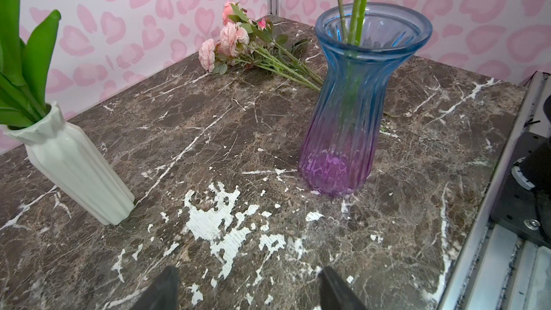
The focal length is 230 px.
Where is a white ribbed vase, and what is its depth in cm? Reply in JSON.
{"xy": [75, 166], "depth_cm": 26.7}
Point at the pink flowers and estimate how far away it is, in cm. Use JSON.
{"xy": [228, 42], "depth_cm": 54.8}
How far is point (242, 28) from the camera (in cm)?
55.5
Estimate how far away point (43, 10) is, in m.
0.46
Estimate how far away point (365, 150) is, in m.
0.29
